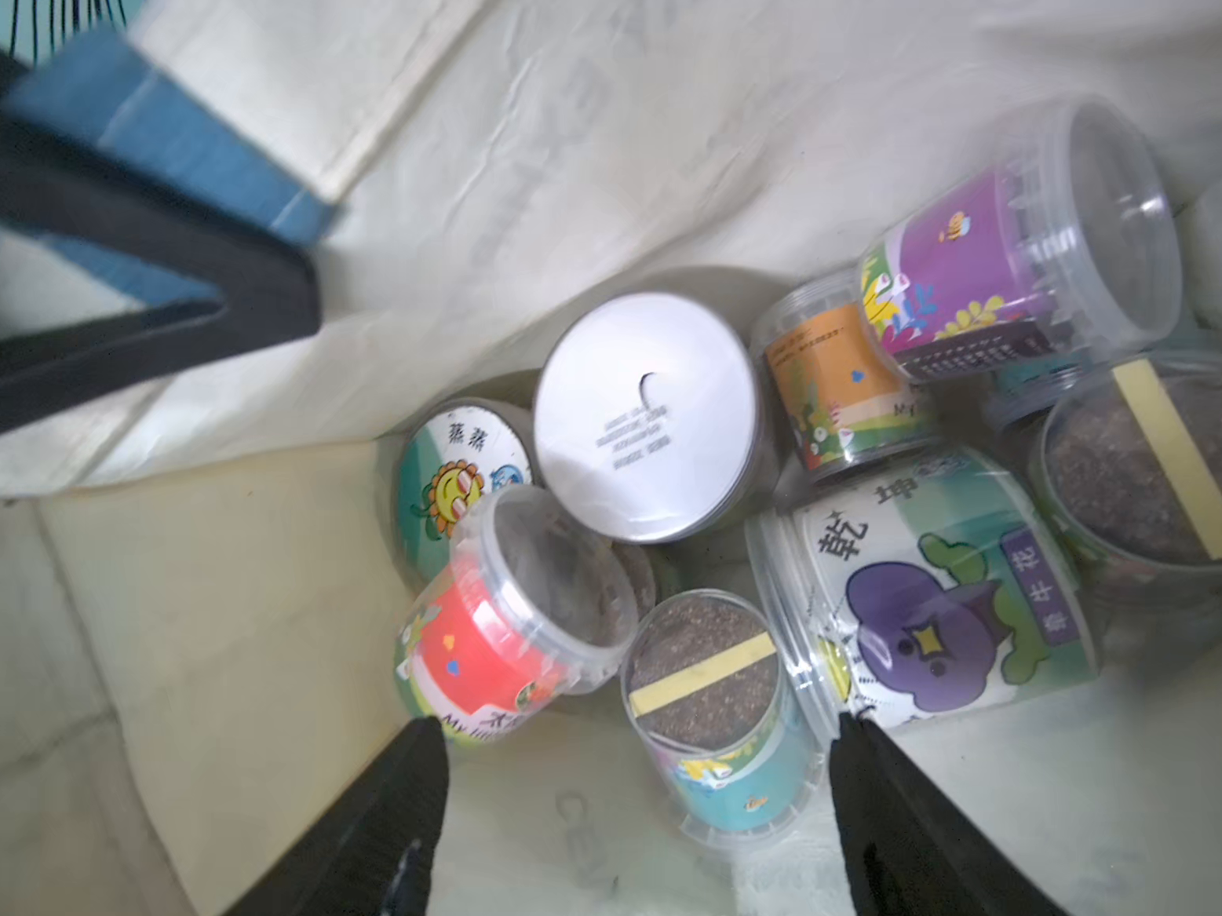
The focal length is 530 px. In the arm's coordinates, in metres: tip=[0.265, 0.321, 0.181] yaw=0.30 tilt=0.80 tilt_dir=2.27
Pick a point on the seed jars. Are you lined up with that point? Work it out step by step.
Seed jars: at (948, 612)
Where the gripper would land if lowered vertically: (734, 684)
Gap right in the picture ≈ 0.066 m
Gap up in the picture ≈ 0.023 m
Picture right, in the arm's axes = (cos(yaw), sin(yaw)) = (cos(0.30), sin(0.30)) = (0.955, 0.296)
Picture up, in the arm's axes = (-sin(yaw), cos(yaw)) = (-0.296, 0.955)
Move = gap right × picture right + gap up × picture up = 0.066 × (0.955, 0.296) + 0.023 × (-0.296, 0.955) = (0.056, 0.042) m
Target = tip + move = (0.265, 0.321) + (0.056, 0.042) = (0.321, 0.363) m
Distance to move = √(0.056² + 0.042²) = 0.070 m
Lined up (within 0.02 m)? 0.070 ≥ 0.02, so no
